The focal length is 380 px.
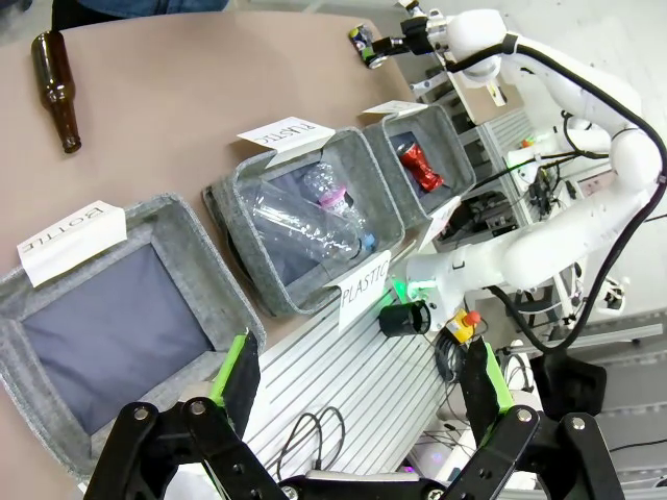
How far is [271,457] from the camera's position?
49.0cm

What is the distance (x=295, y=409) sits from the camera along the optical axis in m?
0.541

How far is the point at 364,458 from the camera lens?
595 millimetres

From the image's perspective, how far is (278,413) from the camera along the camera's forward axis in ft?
1.711

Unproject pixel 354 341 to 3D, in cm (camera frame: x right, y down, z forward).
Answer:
(2.4, 12.7, 65.8)

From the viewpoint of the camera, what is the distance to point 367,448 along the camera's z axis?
60.6cm

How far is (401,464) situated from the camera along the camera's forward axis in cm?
65.2

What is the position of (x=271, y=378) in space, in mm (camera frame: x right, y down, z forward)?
(-103, 160, 531)

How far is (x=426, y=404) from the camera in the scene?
73.5 cm

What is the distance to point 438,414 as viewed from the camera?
0.753 m

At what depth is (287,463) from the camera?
0.503m

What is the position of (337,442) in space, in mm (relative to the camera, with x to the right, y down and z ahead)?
(-7, 282, 572)

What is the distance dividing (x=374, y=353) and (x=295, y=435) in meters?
0.225
